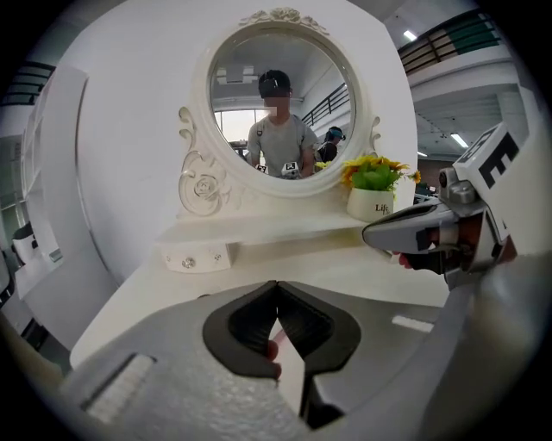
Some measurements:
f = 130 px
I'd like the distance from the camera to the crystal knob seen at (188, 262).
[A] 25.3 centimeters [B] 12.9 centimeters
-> [A] 25.3 centimeters
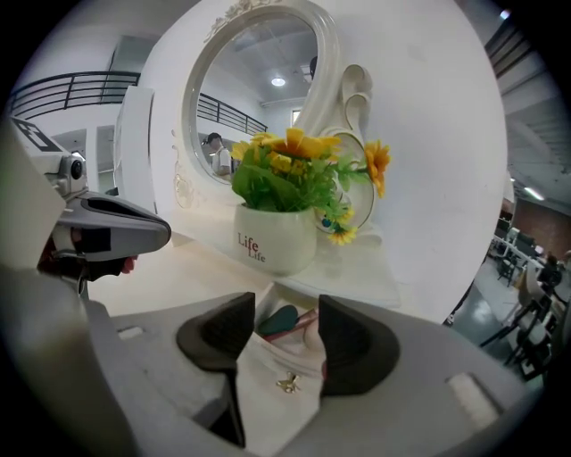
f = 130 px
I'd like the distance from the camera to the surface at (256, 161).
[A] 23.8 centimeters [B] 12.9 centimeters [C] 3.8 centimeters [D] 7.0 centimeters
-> [B] 12.9 centimeters
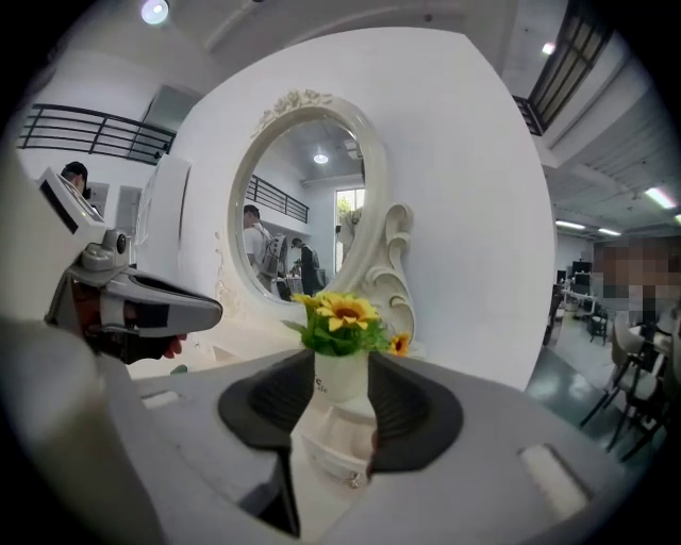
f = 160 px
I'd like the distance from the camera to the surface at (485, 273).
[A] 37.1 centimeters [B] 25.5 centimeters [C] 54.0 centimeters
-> [B] 25.5 centimeters
